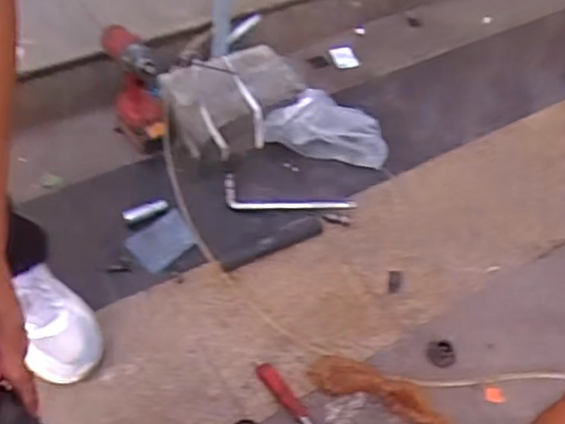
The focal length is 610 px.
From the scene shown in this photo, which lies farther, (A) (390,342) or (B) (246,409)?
(A) (390,342)

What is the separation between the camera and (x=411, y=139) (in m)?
1.403

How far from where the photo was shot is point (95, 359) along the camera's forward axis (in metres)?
0.885

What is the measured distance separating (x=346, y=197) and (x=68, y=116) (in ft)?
1.924

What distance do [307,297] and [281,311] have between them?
5.6 cm

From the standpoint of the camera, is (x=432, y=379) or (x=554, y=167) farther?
(x=554, y=167)

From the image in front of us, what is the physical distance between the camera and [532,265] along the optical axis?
1124mm

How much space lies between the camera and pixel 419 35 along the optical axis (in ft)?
5.566

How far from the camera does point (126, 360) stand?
3.062ft

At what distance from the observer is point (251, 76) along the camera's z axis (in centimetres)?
123.1

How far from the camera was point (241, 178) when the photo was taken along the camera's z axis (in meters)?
1.188

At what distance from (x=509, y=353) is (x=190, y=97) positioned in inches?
28.60

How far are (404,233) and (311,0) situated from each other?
24.36 inches

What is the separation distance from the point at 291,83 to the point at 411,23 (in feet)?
1.946

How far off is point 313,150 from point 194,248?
31.8 centimetres

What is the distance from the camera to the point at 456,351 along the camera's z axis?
100.4 cm

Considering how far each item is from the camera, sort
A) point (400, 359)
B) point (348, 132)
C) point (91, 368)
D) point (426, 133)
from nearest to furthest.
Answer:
point (91, 368), point (400, 359), point (348, 132), point (426, 133)

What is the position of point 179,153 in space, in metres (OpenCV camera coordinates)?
(-0.205, -0.116, 1.206)

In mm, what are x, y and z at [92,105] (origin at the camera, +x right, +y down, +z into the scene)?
(-390, -218, 1247)

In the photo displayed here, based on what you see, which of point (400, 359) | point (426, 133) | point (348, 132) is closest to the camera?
point (400, 359)

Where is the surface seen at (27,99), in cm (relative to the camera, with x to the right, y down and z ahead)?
(-49.0, -21.5, 116.7)

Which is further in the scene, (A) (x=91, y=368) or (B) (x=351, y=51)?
(B) (x=351, y=51)

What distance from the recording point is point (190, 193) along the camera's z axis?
115.9cm
